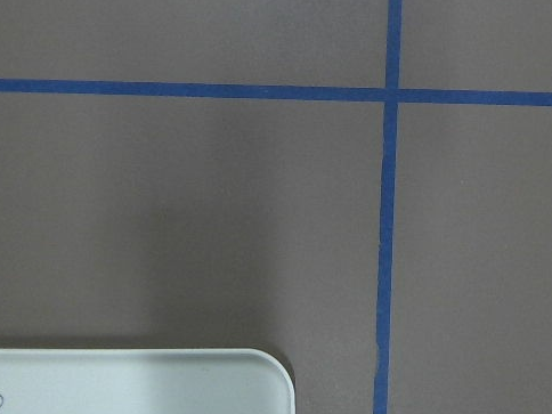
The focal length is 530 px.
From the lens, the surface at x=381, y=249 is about 388 millimeters away.
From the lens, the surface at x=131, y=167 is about 400 millimeters away.
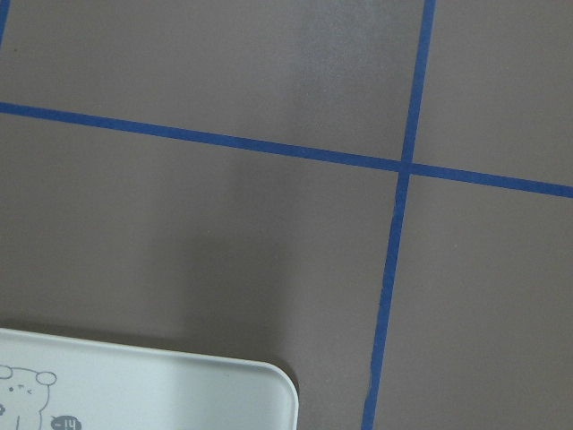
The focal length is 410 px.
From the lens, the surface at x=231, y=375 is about 370 millimeters away.
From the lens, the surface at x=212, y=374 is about 370 millimeters away.
